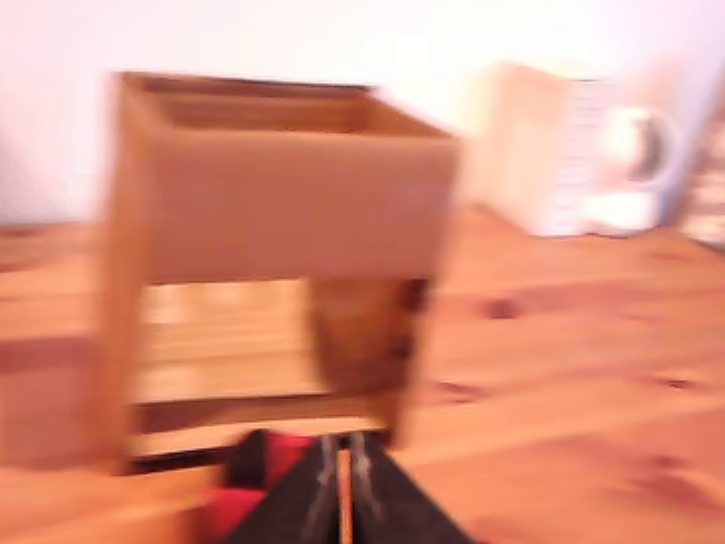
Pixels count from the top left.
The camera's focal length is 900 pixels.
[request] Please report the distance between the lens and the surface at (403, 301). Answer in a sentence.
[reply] From the lens, the surface at (403, 301) is about 46.4 centimeters away.
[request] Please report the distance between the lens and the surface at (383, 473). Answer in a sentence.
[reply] From the lens, the surface at (383, 473) is about 11.4 centimeters away.
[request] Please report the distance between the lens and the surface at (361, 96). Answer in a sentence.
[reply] From the lens, the surface at (361, 96) is about 52.7 centimeters away.
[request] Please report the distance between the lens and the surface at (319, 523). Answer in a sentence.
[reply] From the lens, the surface at (319, 523) is about 10.0 centimeters away.
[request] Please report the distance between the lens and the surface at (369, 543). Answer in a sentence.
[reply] From the lens, the surface at (369, 543) is about 9.8 centimeters away.
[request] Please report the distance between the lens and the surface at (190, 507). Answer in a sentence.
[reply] From the lens, the surface at (190, 507) is about 42.1 centimeters away.
